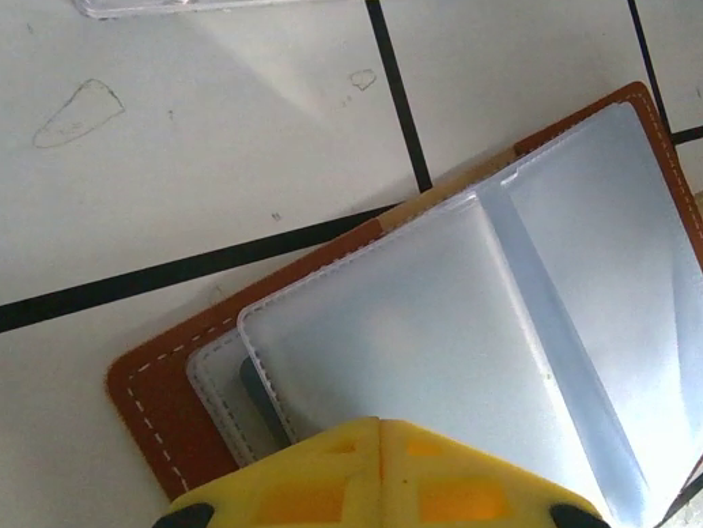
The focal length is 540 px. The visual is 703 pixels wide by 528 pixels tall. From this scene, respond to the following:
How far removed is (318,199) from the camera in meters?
0.108

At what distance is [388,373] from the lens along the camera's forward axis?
0.332ft

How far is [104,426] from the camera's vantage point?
0.284 ft

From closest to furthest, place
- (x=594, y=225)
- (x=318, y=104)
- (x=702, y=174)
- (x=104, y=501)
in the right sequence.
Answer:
1. (x=104, y=501)
2. (x=318, y=104)
3. (x=594, y=225)
4. (x=702, y=174)

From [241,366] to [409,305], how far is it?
3.4 cm

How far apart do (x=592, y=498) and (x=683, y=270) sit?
7.0 cm

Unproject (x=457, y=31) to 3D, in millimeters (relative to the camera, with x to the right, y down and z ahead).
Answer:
(26, -57, 130)

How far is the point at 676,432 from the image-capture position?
0.138 meters

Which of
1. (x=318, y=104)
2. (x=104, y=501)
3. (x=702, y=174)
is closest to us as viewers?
(x=104, y=501)

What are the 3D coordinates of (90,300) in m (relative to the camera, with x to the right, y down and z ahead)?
(-0.042, 0.006, 0.088)

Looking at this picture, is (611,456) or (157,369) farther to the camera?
(611,456)

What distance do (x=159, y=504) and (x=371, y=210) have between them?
0.218 ft

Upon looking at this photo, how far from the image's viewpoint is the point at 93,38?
3.60 inches

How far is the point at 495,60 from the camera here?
135 millimetres

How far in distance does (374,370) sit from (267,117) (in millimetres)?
53

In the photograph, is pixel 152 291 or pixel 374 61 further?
pixel 374 61

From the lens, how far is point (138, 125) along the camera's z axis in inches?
3.68

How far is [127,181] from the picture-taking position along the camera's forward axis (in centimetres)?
9.2

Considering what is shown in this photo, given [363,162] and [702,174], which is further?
[702,174]

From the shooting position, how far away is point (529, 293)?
119 millimetres

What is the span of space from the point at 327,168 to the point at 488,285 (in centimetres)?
4.2

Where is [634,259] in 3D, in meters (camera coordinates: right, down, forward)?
(0.074, -0.001, 0.138)
